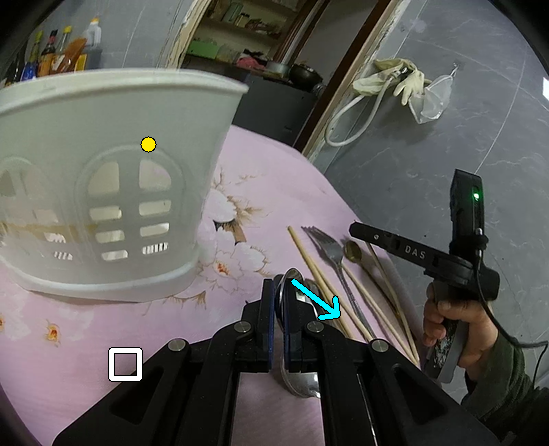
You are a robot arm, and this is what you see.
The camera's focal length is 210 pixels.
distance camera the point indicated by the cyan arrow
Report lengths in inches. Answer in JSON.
{"value_in": 7.0}
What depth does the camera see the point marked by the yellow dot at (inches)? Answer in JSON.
{"value_in": 2.3}
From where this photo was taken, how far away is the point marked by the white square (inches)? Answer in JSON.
{"value_in": 3.1}
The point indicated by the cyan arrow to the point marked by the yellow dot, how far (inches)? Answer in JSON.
{"value_in": 7.4}
